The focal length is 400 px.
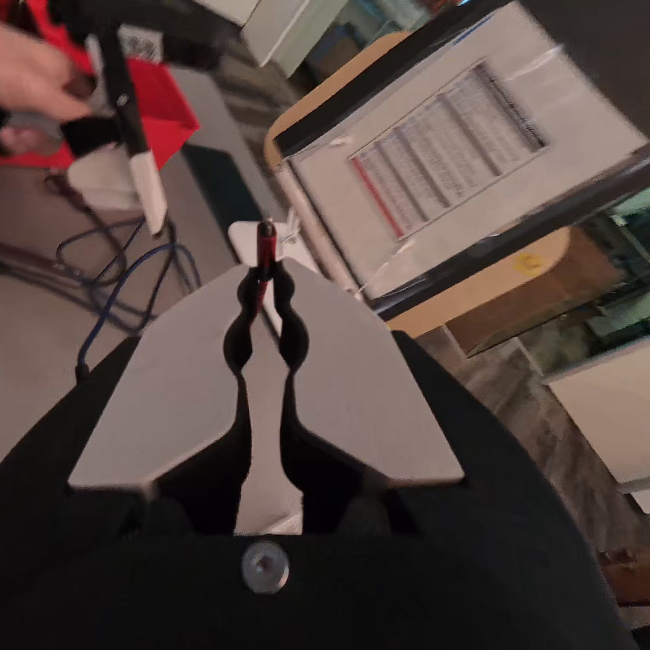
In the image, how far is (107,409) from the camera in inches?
2.86

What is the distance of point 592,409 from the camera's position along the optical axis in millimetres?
3727

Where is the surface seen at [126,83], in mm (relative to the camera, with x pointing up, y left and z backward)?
(167, 137, -241)

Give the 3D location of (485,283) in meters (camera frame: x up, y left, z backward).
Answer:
(0.050, -0.165, -0.451)

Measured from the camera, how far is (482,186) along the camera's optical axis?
44.4cm

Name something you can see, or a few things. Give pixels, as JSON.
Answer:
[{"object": "red cable", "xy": [265, 248]}]

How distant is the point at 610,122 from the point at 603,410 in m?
3.905

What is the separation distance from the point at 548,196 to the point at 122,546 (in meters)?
0.477

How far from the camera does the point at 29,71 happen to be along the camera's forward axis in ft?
0.709

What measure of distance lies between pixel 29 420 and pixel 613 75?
660mm

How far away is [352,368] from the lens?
8.9 cm

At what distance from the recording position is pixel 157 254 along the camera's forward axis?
46.8 cm

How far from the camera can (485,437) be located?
0.255 ft

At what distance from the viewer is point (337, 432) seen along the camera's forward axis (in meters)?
0.075
